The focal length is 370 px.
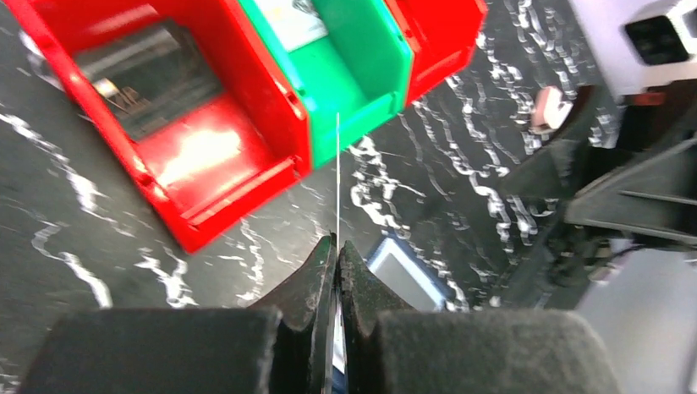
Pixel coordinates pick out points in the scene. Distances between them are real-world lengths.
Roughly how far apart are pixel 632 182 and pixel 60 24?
0.372m

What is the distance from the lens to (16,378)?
23.3 cm

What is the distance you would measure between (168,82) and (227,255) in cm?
14.7

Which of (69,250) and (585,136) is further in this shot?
(585,136)

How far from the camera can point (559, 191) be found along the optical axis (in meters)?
0.323

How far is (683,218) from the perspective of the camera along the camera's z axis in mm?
232

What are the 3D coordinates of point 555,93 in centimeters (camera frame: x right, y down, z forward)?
(29.5, -14.7, 52.3)

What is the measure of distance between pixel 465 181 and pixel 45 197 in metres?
0.408

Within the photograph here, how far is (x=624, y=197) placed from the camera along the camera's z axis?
0.230m

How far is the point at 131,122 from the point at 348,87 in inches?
7.94

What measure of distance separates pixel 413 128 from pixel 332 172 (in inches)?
4.62

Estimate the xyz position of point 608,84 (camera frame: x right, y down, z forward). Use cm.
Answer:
(45.8, -19.7, 64.6)

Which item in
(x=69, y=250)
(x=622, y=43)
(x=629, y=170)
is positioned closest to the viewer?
(x=629, y=170)

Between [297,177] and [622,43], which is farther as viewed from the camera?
[622,43]

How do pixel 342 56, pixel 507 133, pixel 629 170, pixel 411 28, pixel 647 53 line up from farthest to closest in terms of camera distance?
pixel 507 133 > pixel 411 28 > pixel 342 56 > pixel 647 53 > pixel 629 170

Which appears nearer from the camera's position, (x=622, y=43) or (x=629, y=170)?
(x=629, y=170)

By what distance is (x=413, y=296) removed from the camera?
1.232 feet

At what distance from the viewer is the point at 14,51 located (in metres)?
0.251

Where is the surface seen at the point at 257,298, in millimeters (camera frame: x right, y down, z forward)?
(-79, 87, 313)

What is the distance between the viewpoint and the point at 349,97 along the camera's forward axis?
375mm

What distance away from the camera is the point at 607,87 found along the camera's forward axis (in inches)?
25.30

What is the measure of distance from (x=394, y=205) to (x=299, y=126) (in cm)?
16.2

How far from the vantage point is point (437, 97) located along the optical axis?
17.36 inches
